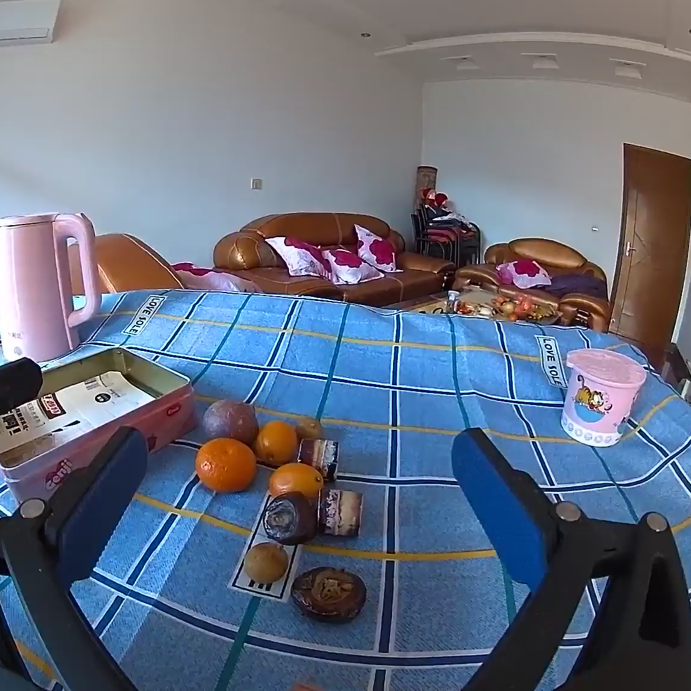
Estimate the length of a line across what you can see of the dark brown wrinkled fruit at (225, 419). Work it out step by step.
Physical size: about 4.7 cm
Edges: (203, 416), (258, 425)
Size in pixels = sqrt((258 - 203)^2 + (425 - 416)^2) = 56 px
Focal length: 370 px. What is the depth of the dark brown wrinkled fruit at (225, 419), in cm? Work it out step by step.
Distance = focal length * physical size / size in pixels = 370 * 4.7 / 56 = 31.1 cm
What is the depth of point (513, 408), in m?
0.38
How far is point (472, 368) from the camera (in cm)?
43.8
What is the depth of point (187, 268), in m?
1.93
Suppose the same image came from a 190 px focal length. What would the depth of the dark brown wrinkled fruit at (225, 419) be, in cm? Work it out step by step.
Distance = focal length * physical size / size in pixels = 190 * 4.7 / 56 = 15.9 cm
